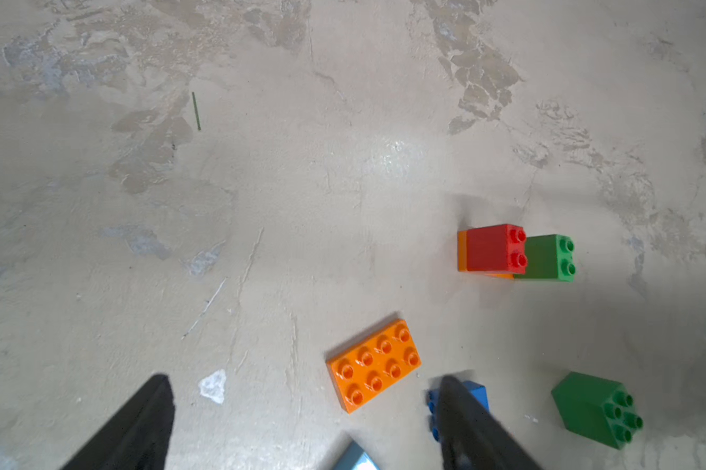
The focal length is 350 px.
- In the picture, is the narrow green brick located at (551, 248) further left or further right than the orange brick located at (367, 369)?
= right
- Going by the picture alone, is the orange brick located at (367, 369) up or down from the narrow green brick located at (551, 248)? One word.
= down
